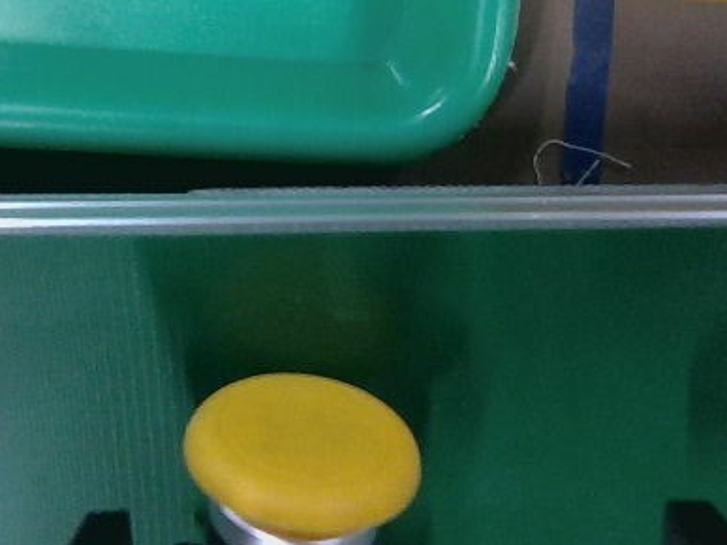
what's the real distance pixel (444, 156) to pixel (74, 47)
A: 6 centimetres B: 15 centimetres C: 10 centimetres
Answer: C: 10 centimetres
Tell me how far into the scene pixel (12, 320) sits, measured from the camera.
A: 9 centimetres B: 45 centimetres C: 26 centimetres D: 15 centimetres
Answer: D: 15 centimetres
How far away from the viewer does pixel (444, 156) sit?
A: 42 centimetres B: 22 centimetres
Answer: B: 22 centimetres
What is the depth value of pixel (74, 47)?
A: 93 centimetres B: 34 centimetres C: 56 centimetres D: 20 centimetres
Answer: D: 20 centimetres
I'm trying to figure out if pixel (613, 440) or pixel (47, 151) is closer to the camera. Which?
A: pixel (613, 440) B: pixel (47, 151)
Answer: A: pixel (613, 440)
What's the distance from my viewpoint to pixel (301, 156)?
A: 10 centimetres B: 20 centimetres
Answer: B: 20 centimetres
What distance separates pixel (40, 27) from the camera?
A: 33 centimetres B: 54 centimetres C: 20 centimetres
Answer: C: 20 centimetres
